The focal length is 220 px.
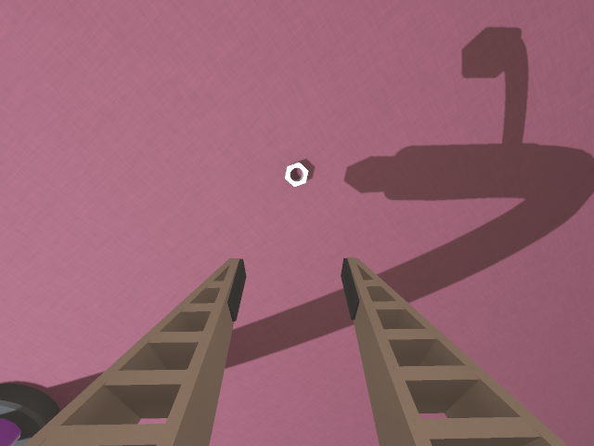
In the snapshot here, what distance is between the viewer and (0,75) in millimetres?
165

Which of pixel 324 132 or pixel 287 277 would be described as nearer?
pixel 324 132

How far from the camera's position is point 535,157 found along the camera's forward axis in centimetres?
23.1

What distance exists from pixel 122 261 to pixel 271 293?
152 millimetres

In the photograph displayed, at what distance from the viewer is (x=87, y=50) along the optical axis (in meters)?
0.165

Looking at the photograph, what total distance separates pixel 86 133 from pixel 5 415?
1.050 feet

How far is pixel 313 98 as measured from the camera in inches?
7.54

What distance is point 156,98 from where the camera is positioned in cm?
17.9

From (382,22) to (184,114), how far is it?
17.8 centimetres

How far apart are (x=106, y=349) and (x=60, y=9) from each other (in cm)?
31.1

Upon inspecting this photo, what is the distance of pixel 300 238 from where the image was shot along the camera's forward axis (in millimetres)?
232

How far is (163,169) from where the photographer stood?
0.646 ft

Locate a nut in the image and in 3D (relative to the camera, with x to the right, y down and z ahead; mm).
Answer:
(303, 176), at (6, -43, 204)

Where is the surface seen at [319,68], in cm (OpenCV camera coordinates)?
(1.9, -12.9, 18.5)

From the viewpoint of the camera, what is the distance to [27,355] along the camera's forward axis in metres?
0.242

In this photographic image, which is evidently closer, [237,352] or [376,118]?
[376,118]

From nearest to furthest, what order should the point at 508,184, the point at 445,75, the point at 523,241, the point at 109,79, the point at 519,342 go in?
the point at 109,79 → the point at 445,75 → the point at 508,184 → the point at 523,241 → the point at 519,342

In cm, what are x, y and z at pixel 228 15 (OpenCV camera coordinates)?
(-5.1, -15.6, 16.8)
